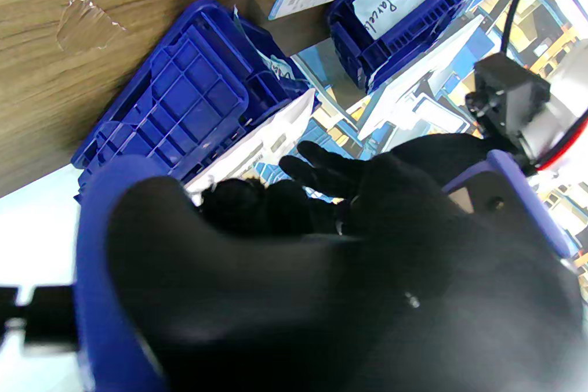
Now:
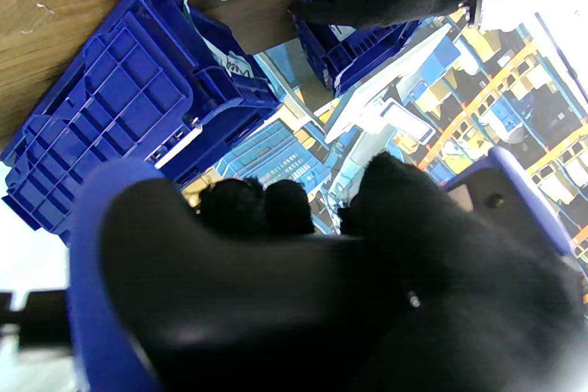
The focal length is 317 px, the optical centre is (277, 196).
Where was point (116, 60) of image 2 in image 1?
[180, 69]
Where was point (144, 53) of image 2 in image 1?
[206, 62]
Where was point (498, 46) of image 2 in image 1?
[534, 35]
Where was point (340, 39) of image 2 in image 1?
[375, 37]
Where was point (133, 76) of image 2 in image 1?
[194, 83]
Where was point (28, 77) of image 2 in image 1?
[98, 88]
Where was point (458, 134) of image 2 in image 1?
hidden
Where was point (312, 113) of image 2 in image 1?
[344, 111]
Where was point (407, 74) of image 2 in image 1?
[438, 68]
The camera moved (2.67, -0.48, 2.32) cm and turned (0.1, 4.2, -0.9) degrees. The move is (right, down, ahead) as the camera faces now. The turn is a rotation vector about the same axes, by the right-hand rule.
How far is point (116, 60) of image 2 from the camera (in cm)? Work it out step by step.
Same point in image 1: (180, 69)
Lens distortion: small
Without the rotation = (180, 69) rotated by (-0.1, -4.2, 0.9) degrees = (156, 65)
Parallax in x = 156 - 116 = 40 px
Pixels from centre = 156 - 277 = -121 px
Depth = (focal length * move right - pixels from centre * move ahead) / parallax = (317 * 2.67 - (-121) * 2.32) / 40 = (846.39 - (-280.72)) / 40 = 1127.11 / 40 = 28.2 cm
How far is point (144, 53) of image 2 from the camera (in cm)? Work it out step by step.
Same point in image 1: (206, 62)
Lens distortion: small
Without the rotation = (206, 62) rotated by (-0.1, -4.2, 0.9) degrees = (183, 59)
Parallax in x = 183 - 144 = 39 px
Pixels from centre = 183 - 277 = -94 px
Depth = (focal length * move right - pixels from centre * move ahead) / parallax = (317 * 2.67 - (-94) * 2.32) / 39 = (846.39 - (-218.08)) / 39 = 1064.47 / 39 = 27.3 cm
